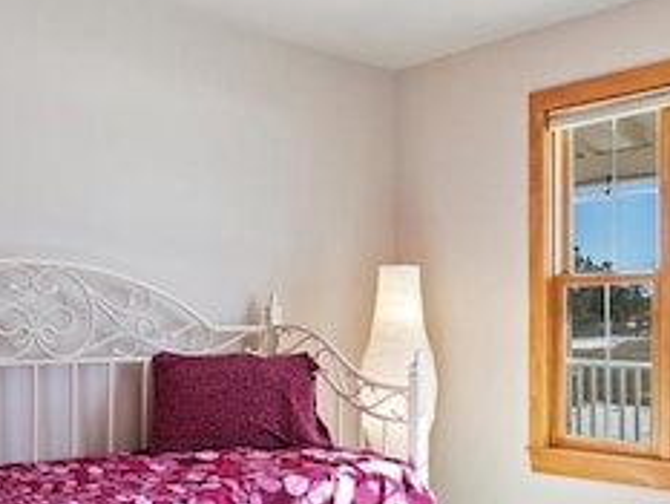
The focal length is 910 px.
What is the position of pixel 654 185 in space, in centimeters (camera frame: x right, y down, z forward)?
(123, -26, 341)

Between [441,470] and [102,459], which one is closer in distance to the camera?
[102,459]

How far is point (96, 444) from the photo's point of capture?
3.47m

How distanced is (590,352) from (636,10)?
4.41 feet

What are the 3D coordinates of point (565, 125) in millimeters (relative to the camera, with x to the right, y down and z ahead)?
(940, -512, 3666)

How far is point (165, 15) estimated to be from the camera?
3757 millimetres

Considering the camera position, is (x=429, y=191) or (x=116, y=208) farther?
(x=429, y=191)

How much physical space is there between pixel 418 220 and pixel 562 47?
1049 mm

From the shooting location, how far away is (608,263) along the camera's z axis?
357cm

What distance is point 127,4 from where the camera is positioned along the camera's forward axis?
3670 millimetres

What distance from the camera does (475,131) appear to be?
4.04 metres

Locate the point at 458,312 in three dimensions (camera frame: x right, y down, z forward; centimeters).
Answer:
(56, 27, 407)

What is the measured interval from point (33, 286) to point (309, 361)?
3.22 feet

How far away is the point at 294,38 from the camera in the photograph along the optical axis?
4.07 m

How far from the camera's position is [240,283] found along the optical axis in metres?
3.88

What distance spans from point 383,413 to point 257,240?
90 cm

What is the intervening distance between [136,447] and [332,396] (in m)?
0.90

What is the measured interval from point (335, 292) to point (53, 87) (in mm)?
1401

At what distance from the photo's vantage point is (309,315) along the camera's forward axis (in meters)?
4.07

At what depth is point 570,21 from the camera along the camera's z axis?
3.67 m

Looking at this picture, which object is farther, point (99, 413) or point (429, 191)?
point (429, 191)
